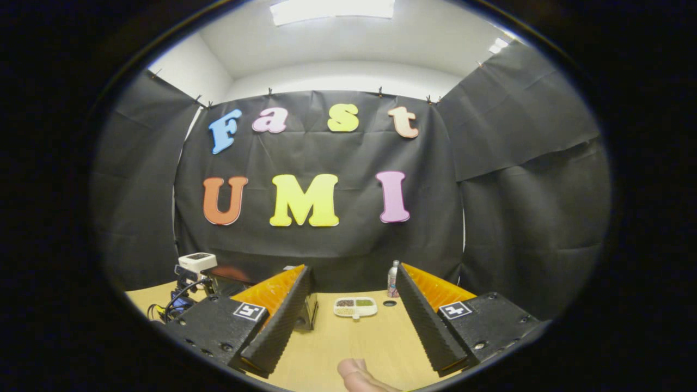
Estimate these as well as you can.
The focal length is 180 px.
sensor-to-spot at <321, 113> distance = 972 millimetres.
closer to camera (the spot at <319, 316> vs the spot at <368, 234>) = The spot at <319, 316>.
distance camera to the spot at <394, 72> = 1375 millimetres.
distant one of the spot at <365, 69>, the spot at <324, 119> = The spot at <365, 69>.
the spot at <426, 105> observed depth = 1062 millimetres.
